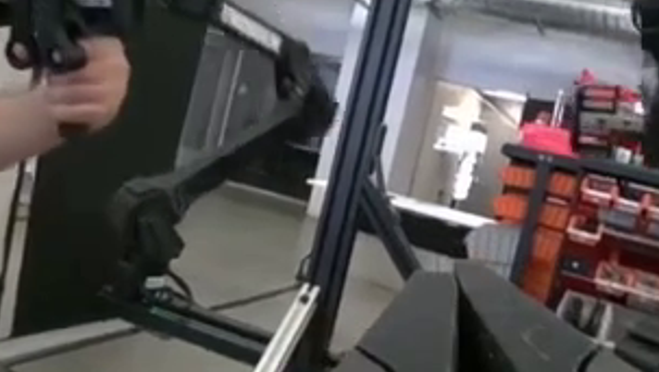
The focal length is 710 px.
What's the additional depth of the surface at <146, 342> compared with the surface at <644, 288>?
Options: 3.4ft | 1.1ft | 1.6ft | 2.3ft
3.4ft

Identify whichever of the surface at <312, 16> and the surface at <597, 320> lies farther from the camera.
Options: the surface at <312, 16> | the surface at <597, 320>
the surface at <312, 16>

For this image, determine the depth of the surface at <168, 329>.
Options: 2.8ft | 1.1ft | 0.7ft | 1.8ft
2.8ft

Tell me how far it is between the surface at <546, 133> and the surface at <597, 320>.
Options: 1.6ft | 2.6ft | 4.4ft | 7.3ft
2.6ft

